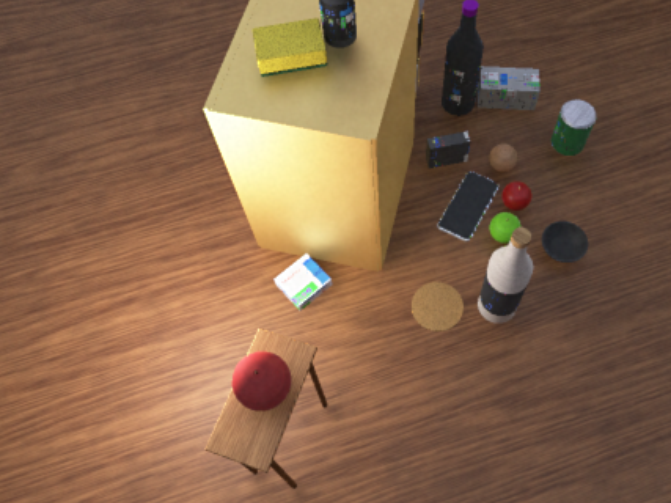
camera distance the bowl at pixel (564, 241) minus the sponge at pixel (289, 47) - 0.37 m
est. distance the sponge at pixel (289, 47) to the coaster at pixel (437, 307) - 0.59 m
the phone at pixel (467, 206) depth value - 1.44 m
the coaster at pixel (437, 307) z distance from camera - 1.35 m
the spot at pixel (225, 19) farther than the spot at pixel (542, 242) by - 0.36 m
more distant: the spot at pixel (299, 231) or the spot at pixel (214, 129) - the spot at pixel (299, 231)
